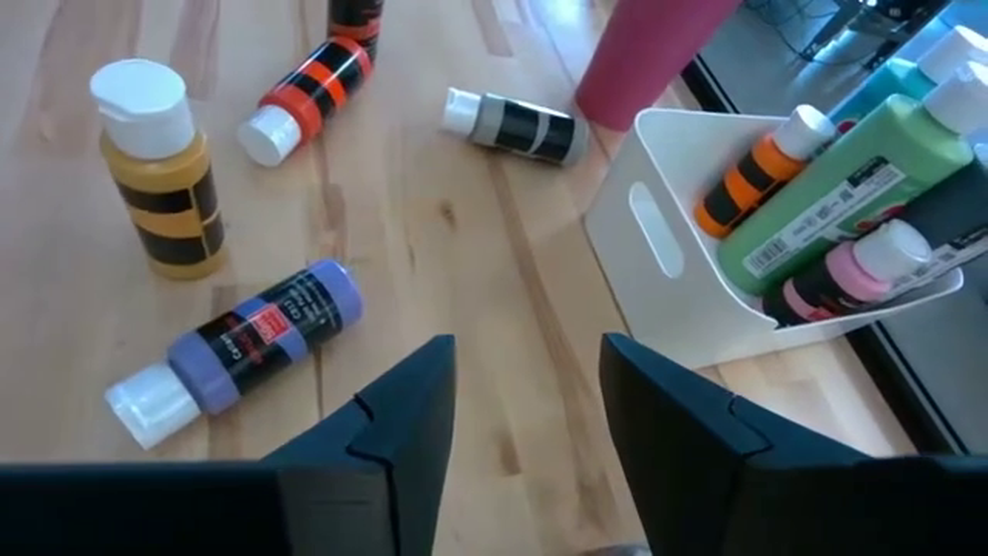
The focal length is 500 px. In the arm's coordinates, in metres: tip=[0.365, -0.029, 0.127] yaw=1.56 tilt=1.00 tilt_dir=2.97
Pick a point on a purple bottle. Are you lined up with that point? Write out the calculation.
Purple bottle: pixel (247, 340)
Spot straight below the gripper: (434, 494)
Gap right in the picture ≈ -0.084 m
Gap up in the picture ≈ 0.044 m
Picture right, in the arm's axes = (cos(yaw), sin(yaw)) = (cos(1.56), sin(1.56)) = (0.011, 1.000)
Picture up, in the arm's axes = (-sin(yaw), cos(yaw)) = (-1.000, 0.011)
Move = gap right × picture right + gap up × picture up = -0.084 × (0.011, 1.000) + 0.044 × (-1.000, 0.011) = (-0.045, -0.084) m
New position = tip + move = (0.365, -0.029) + (-0.045, -0.084) = (0.320, -0.113) m
Length of the move = √((-0.045)² + (-0.084)²) = 0.095 m
Lined up (within 0.02 m)? 0.095 ≥ 0.02, so no
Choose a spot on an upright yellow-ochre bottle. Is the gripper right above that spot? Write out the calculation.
Upright yellow-ochre bottle: pixel (156, 166)
Spot straight below the gripper: (434, 494)
Gap right in the picture ≈ -0.122 m
Gap up in the picture ≈ 0.087 m
Picture right, in the arm's axes = (cos(yaw), sin(yaw)) = (cos(1.56), sin(1.56)) = (0.011, 1.000)
Picture up, in the arm's axes = (-sin(yaw), cos(yaw)) = (-1.000, 0.011)
Move = gap right × picture right + gap up × picture up = -0.122 × (0.011, 1.000) + 0.087 × (-1.000, 0.011) = (-0.088, -0.121) m
New position = tip + move = (0.365, -0.029) + (-0.088, -0.121) = (0.277, -0.150) m
Length of the move = √((-0.088)² + (-0.121)²) = 0.150 m
Lined up (within 0.02 m)? 0.150 ≥ 0.02, so no
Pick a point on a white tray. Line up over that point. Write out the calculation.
White tray: pixel (680, 286)
Spot straight below the gripper: (434, 494)
Gap right in the picture ≈ 0.109 m
Gap up in the picture ≈ 0.094 m
Picture right, in the arm's axes = (cos(yaw), sin(yaw)) = (cos(1.56), sin(1.56)) = (0.011, 1.000)
Picture up, in the arm's axes = (-sin(yaw), cos(yaw)) = (-1.000, 0.011)
Move = gap right × picture right + gap up × picture up = 0.109 × (0.011, 1.000) + 0.094 × (-1.000, 0.011) = (-0.093, 0.110) m
New position = tip + move = (0.365, -0.029) + (-0.093, 0.110) = (0.272, 0.081) m
Length of the move = √((-0.093)² + 0.110²) = 0.144 m
Lined up before the move (within 0.02 m)? 0.144 ≥ 0.02, so no
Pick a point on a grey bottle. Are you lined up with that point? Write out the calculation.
Grey bottle: pixel (517, 127)
Spot straight below the gripper: (434, 494)
Gap right in the picture ≈ 0.034 m
Gap up in the picture ≈ 0.220 m
Picture right, in the arm's axes = (cos(yaw), sin(yaw)) = (cos(1.56), sin(1.56)) = (0.011, 1.000)
Picture up, in the arm's axes = (-sin(yaw), cos(yaw)) = (-1.000, 0.011)
Move = gap right × picture right + gap up × picture up = 0.034 × (0.011, 1.000) + 0.220 × (-1.000, 0.011) = (-0.220, 0.036) m
New position = tip + move = (0.365, -0.029) + (-0.220, 0.036) = (0.145, 0.007) m
Length of the move = √((-0.220)² + 0.036²) = 0.223 m
Lined up (within 0.02 m)? 0.223 ≥ 0.02, so no
